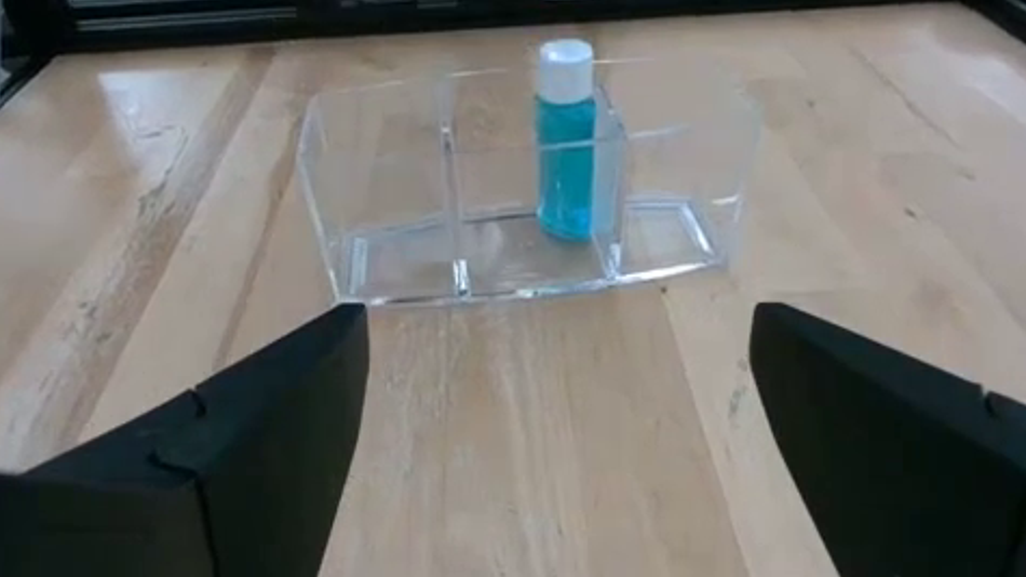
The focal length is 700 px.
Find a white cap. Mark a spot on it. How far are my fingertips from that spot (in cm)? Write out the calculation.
Where the fingertips would meet: at (559, 331), depth ≈ 10.9 cm
White cap: at (567, 55), depth ≈ 28.4 cm
Forward = object depth − fingertip depth = 28.4 − 10.9 = 17.5 cm
Right of the fingertips ≈ 2.0 cm
Down from the fingertips ≈ -8.2 cm
Total distance = √(forward² + right² + down²) = √(17.5² + 2.0² + (-8.2)²) = 19.4 cm
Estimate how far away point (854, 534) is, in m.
0.082
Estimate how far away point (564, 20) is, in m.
0.545
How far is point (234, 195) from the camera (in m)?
0.385
